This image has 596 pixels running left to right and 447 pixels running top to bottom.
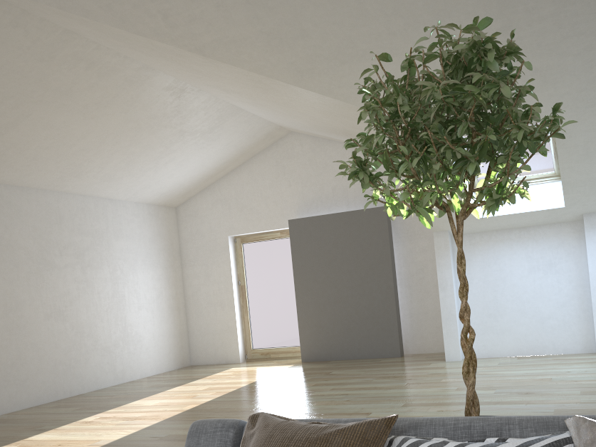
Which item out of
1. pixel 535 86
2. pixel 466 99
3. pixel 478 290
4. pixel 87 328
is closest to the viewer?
pixel 466 99

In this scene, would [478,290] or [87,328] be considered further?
[87,328]

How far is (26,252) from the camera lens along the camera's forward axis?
817 centimetres

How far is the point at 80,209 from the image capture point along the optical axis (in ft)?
30.0

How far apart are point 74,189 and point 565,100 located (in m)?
6.43

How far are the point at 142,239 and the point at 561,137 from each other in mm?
8815

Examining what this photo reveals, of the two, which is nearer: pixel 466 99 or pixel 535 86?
pixel 466 99

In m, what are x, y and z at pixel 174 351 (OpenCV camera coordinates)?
(-2.08, 2.15, 10.58)

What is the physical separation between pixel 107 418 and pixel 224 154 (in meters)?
4.81

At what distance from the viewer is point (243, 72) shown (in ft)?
19.0

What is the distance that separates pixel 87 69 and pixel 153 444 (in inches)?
152

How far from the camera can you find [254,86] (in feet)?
21.3

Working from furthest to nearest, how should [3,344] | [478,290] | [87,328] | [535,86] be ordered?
[87,328] → [478,290] → [3,344] → [535,86]

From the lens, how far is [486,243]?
322 inches

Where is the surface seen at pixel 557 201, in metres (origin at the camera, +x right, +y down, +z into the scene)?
(3.11, -0.26, 7.48)

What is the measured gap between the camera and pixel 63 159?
8117 mm

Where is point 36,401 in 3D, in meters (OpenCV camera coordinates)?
(-3.27, 2.22, 7.92)

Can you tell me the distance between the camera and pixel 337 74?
560cm

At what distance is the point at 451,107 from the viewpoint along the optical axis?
79.4 inches

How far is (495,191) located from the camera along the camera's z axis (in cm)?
216

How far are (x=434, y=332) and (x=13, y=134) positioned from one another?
6.07 meters

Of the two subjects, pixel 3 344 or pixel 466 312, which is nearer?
pixel 466 312

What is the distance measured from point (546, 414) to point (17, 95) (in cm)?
576
